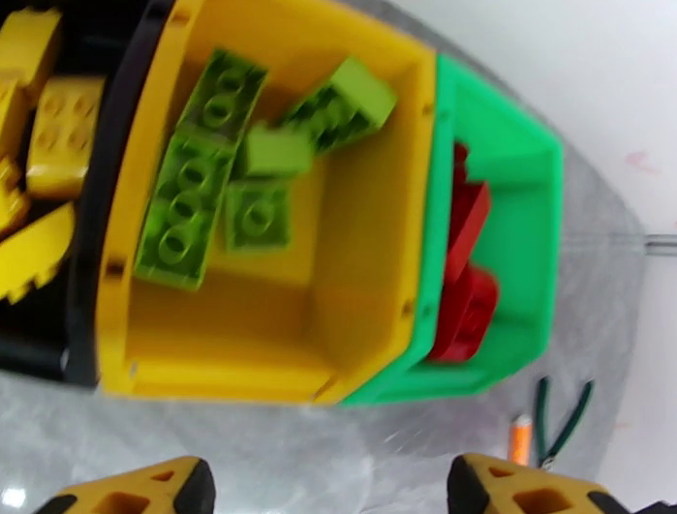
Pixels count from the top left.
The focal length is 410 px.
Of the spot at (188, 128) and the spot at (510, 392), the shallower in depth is the spot at (188, 128).
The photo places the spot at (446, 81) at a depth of 177 mm.
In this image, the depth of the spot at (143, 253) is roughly 161 mm.
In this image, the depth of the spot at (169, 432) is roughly 190 mm.
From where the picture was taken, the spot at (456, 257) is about 197 mm away.
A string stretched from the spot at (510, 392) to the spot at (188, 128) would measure 334 mm.
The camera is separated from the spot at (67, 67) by 156 mm.
